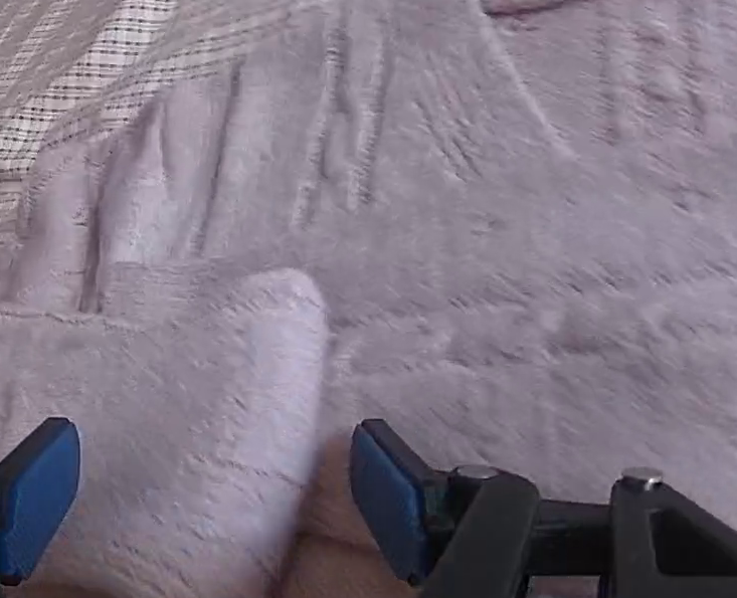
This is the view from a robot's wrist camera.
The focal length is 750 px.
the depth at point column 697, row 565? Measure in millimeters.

79 millimeters

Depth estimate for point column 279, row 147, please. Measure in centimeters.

25.5 centimeters

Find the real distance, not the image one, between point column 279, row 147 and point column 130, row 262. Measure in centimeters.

6.5 centimeters

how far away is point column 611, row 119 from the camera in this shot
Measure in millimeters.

194 millimeters

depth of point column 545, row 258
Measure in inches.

7.2 inches

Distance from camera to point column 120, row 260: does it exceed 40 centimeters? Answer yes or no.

No

